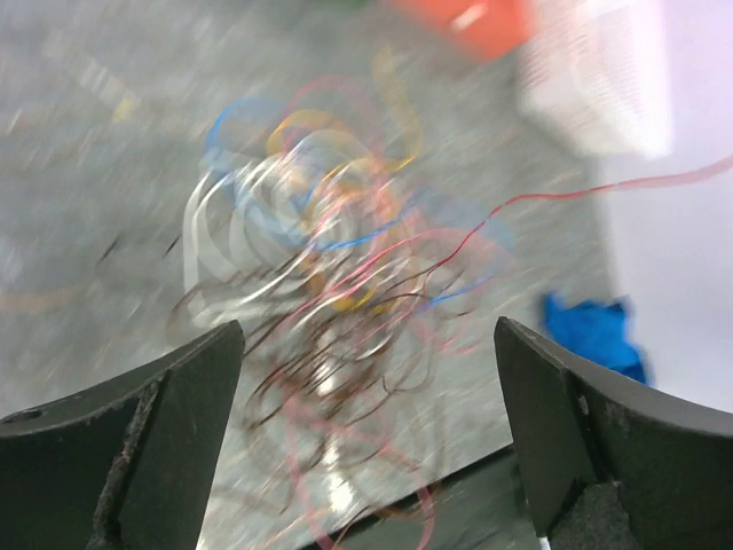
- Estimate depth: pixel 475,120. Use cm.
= 54.1
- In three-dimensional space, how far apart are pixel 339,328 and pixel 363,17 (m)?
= 0.307
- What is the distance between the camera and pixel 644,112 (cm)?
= 69.2
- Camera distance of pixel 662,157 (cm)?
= 71.6
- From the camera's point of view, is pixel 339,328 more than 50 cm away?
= No
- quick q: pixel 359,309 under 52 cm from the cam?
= Yes
